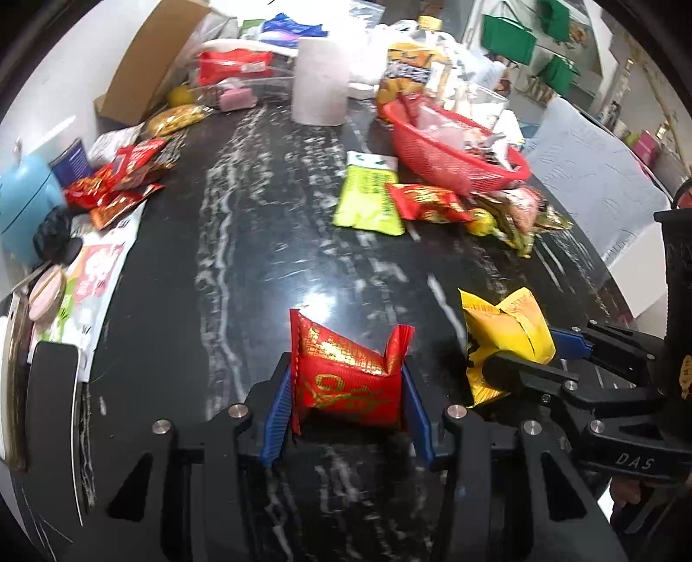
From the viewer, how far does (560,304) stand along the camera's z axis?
193 mm

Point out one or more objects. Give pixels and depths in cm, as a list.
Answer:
- yellow packet (502, 320): 11.8 cm
- red snack packet (342, 359): 9.7 cm

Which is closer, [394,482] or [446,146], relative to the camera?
[394,482]

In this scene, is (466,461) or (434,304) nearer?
(466,461)

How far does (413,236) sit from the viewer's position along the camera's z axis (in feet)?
0.672

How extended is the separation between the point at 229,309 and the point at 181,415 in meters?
0.069

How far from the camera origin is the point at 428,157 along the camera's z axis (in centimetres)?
22.0

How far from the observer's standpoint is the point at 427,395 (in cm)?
8.5

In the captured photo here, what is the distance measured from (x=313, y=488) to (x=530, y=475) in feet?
0.318

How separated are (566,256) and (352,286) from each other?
11.06 inches

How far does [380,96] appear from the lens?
0.331 m

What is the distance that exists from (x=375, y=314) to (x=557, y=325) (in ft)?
0.563

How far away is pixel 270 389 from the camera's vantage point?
0.294 ft

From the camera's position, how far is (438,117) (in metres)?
0.202

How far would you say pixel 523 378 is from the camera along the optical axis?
9.6 centimetres

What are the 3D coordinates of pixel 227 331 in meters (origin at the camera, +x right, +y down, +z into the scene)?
(-0.067, 0.022, 0.140)

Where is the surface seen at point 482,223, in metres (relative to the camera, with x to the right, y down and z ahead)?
(0.118, -0.059, 0.202)

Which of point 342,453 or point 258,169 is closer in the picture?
point 342,453
